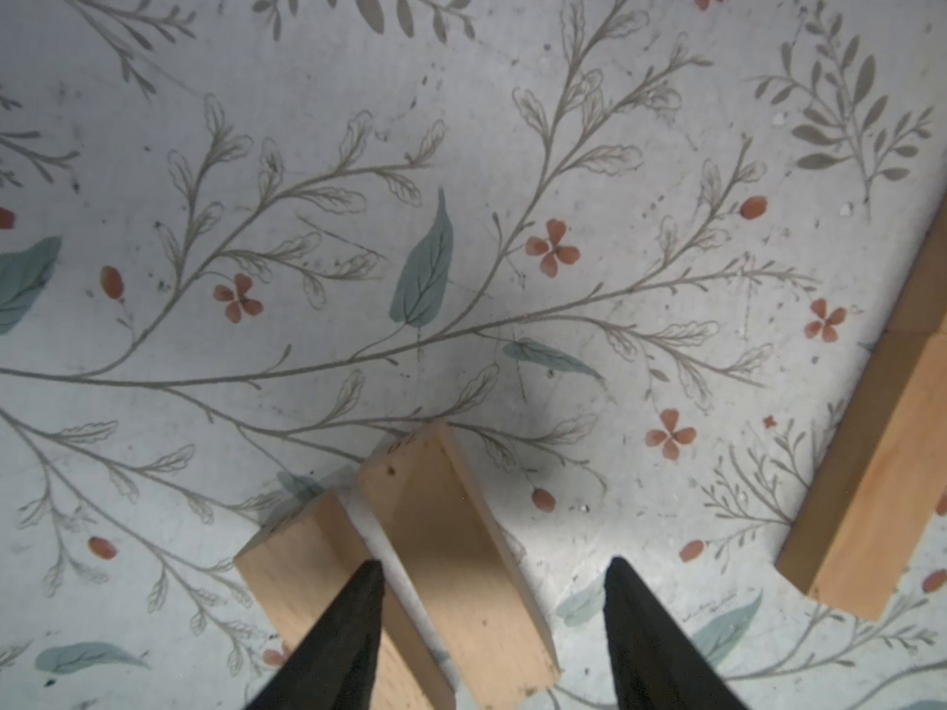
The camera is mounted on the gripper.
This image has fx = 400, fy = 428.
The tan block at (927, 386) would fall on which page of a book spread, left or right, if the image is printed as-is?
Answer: right
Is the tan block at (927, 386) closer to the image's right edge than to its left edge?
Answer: yes
